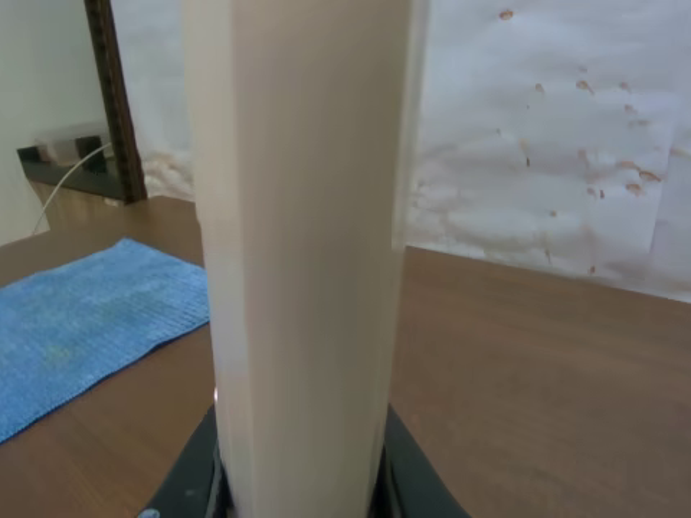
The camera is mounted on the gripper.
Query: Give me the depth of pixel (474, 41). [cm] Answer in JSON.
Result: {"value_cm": 47.9}
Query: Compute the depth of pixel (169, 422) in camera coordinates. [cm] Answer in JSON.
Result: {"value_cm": 33.3}
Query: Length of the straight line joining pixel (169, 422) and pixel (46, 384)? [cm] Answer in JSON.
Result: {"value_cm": 13.2}
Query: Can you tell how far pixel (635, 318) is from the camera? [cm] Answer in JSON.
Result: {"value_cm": 42.6}
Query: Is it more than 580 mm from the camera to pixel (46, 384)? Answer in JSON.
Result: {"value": false}
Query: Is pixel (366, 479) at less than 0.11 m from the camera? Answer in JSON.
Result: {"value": true}
